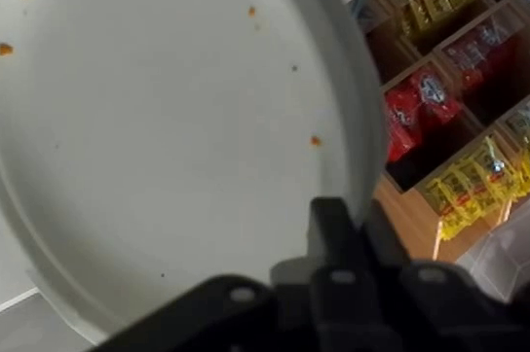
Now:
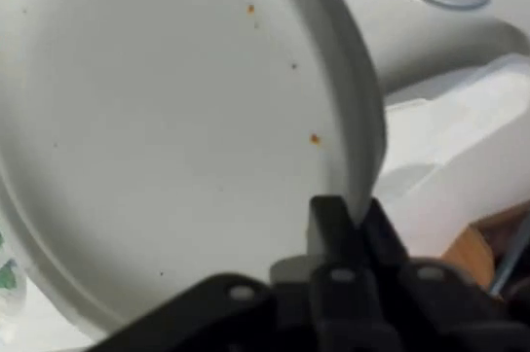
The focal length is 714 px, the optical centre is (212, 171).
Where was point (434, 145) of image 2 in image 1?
out of view
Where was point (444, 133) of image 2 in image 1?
out of view
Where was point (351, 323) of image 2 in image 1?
on the gripper
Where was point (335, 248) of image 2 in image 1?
on the gripper
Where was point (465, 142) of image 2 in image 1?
out of view
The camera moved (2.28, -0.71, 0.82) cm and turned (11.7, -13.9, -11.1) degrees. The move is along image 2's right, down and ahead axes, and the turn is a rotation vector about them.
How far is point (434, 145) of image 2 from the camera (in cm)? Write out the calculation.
In image 1: out of view, so can't triangulate
Depth ≈ 62.9 cm
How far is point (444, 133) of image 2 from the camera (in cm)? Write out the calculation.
In image 1: out of view, so can't triangulate
Depth ≈ 61.0 cm
